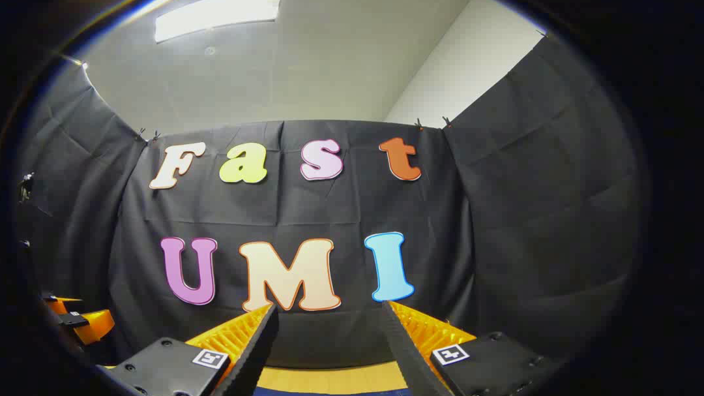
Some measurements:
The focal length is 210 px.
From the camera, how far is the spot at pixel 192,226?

~61.9 cm

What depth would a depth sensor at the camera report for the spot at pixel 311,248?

~71.2 cm

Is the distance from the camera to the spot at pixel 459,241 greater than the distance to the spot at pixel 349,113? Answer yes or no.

no

